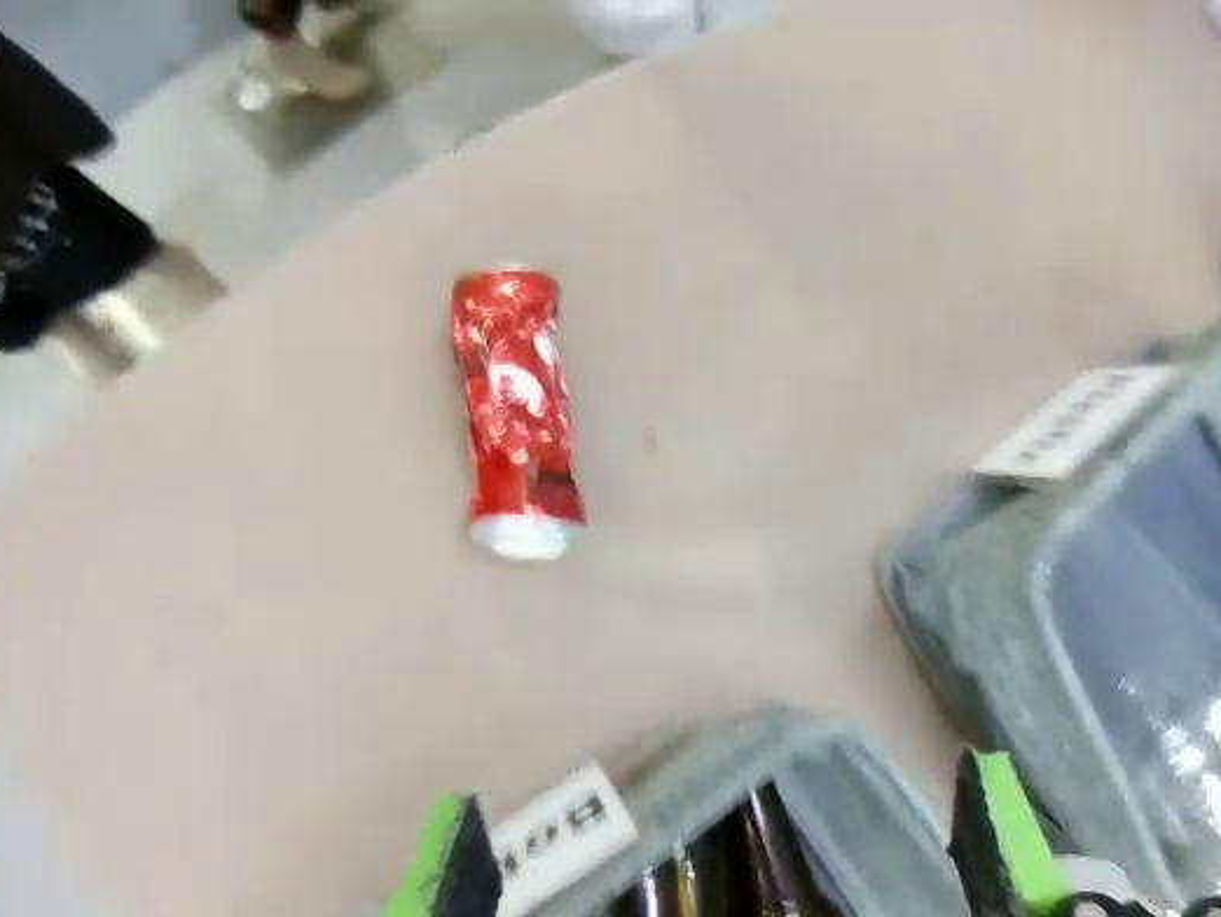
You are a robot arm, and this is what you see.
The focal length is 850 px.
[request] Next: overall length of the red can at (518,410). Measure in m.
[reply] close to 0.127 m
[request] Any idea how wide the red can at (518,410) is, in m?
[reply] Something like 0.044 m.
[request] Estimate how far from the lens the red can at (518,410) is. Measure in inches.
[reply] Its depth is about 13.9 in.
